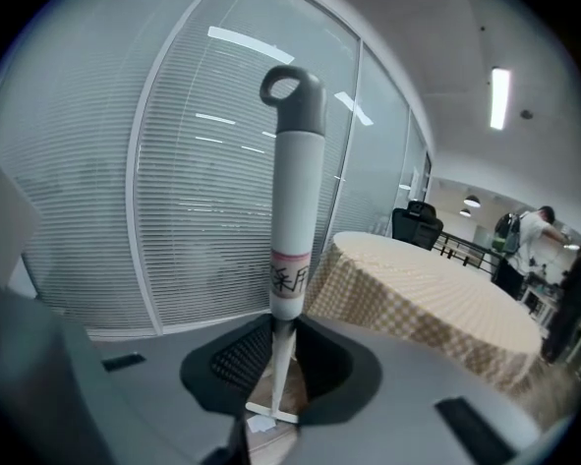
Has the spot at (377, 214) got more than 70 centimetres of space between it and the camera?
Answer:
yes
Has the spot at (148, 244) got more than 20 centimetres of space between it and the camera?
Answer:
yes
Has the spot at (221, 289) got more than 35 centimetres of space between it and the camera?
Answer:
yes
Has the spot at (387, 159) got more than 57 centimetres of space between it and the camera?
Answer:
yes
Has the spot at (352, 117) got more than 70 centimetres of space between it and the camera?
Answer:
yes
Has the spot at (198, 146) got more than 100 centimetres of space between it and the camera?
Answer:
no
